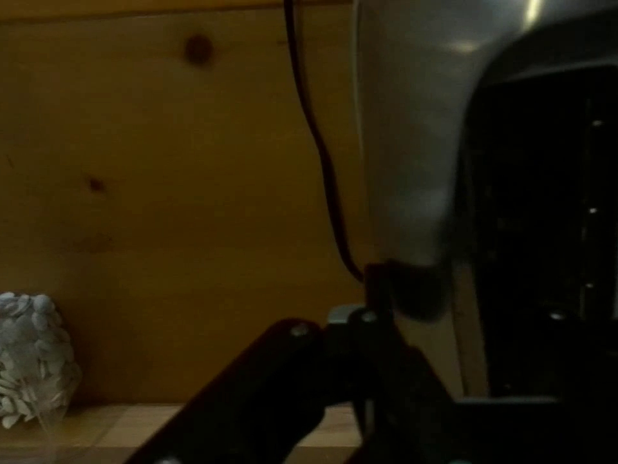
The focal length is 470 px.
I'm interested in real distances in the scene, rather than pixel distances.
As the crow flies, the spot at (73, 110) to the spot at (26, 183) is 6.8 cm.
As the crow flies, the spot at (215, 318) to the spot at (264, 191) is 11.7 cm.
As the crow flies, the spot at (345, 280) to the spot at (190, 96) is 15.9 cm.
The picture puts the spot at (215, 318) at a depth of 37.1 cm.
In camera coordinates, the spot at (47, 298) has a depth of 37.9 cm.
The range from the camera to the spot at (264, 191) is 31.5 cm.
